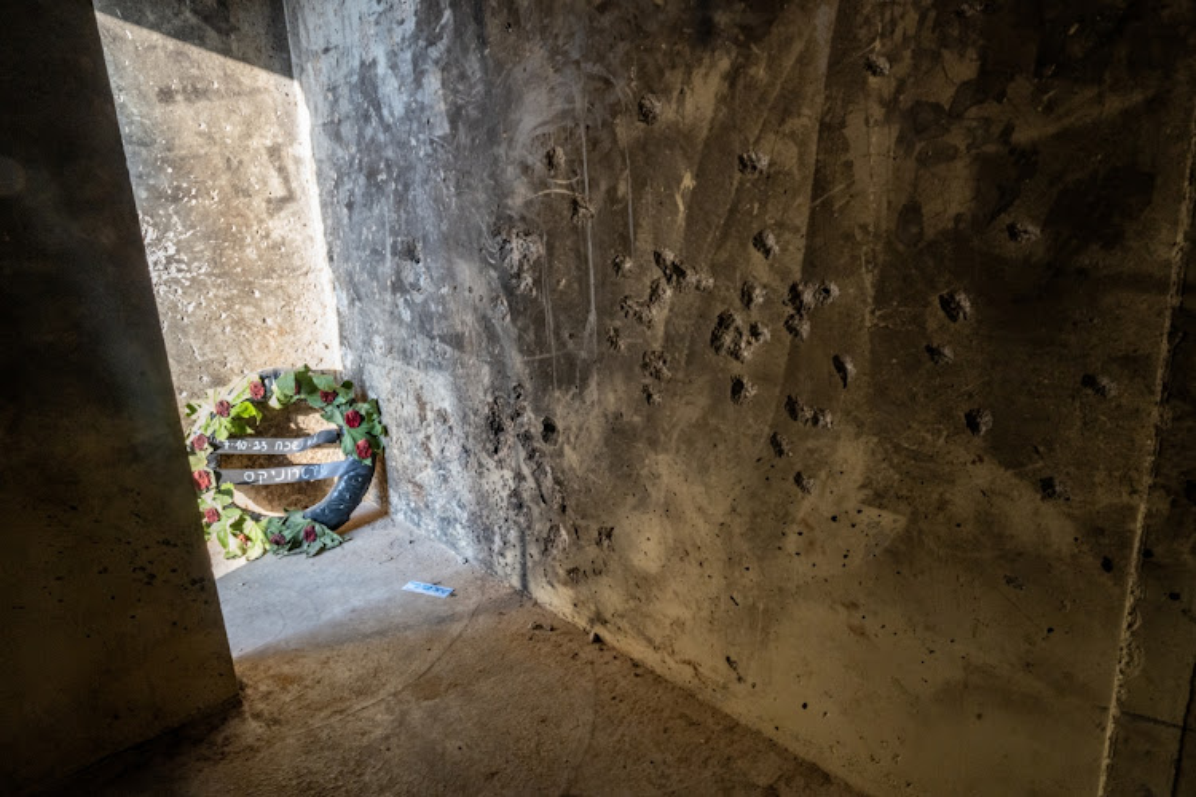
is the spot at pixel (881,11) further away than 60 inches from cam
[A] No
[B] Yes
[A]
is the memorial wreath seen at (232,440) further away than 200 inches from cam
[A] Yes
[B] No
[B]
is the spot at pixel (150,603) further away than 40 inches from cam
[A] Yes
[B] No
[A]
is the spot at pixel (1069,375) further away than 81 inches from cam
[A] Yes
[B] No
[B]
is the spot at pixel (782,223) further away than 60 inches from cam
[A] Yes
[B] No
[B]
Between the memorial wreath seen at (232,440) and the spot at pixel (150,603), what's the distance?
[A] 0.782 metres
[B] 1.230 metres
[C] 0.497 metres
[A]
